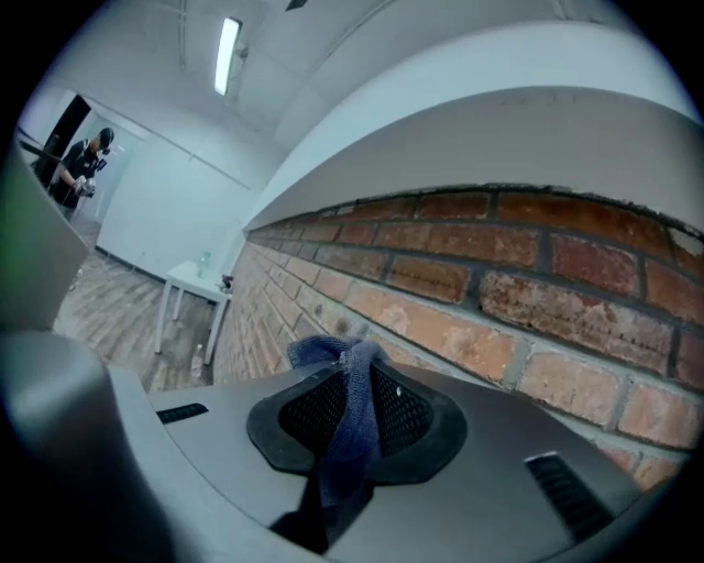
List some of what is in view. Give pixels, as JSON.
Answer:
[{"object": "cloth", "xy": [350, 414]}]

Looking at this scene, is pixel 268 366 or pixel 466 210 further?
pixel 268 366

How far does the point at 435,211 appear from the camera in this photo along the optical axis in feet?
0.738

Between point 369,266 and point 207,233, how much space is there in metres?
3.352

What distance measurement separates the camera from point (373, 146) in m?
0.165

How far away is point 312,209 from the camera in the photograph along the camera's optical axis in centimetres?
43.5

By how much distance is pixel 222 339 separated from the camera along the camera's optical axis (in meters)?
1.047

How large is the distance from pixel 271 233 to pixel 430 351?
1124mm

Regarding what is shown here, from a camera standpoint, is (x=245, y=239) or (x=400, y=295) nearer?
(x=400, y=295)

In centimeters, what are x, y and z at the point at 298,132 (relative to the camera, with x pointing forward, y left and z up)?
(205.1, 97.8, 235.1)

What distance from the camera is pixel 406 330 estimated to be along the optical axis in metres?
0.193

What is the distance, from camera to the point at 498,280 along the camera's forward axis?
0.466 ft

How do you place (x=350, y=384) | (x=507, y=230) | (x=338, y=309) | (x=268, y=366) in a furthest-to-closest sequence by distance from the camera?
(x=268, y=366), (x=338, y=309), (x=507, y=230), (x=350, y=384)

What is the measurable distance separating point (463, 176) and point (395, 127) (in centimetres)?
9.0

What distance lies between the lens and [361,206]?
0.363 m

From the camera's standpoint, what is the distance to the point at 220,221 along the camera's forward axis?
2.302 m

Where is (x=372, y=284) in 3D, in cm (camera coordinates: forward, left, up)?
(25.7, -1.9, -0.7)

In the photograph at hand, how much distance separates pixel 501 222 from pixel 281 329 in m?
0.490
